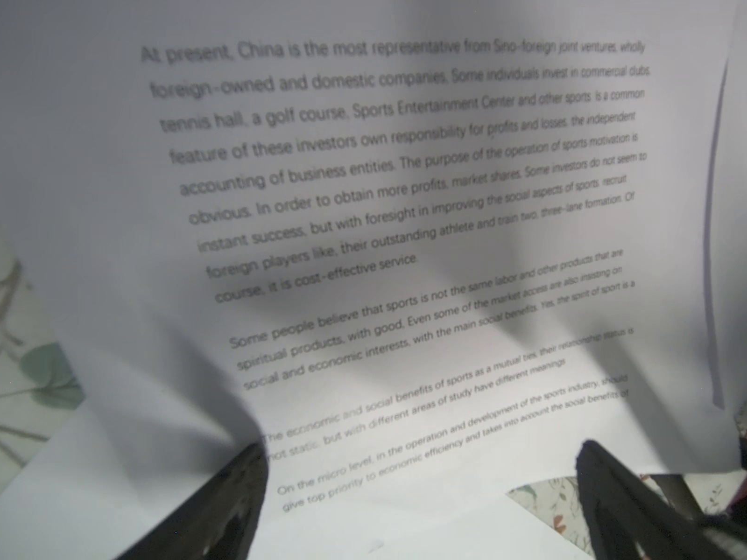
Would the hand remain short of the sheet seen at 353,220 following a 3.8 centimetres forward move along its axis? True or false? false
If the end effector should aim straight at the sheet seen at 353,220, what in-plane move is needed in centimetres? No need to be exact. Don't use digits. two centimetres left and six centimetres up
